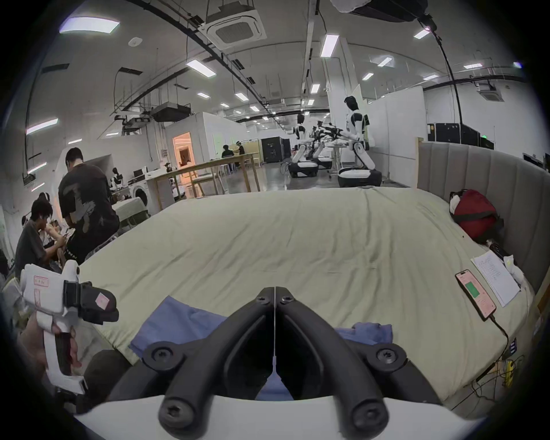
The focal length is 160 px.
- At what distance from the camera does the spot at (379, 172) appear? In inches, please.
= 84.0
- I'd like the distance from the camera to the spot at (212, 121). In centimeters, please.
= 623.5
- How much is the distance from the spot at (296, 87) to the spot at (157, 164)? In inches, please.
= 307.2
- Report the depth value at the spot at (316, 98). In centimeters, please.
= 641.9
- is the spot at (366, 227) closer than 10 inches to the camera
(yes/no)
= no
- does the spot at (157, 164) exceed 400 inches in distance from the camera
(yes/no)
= no
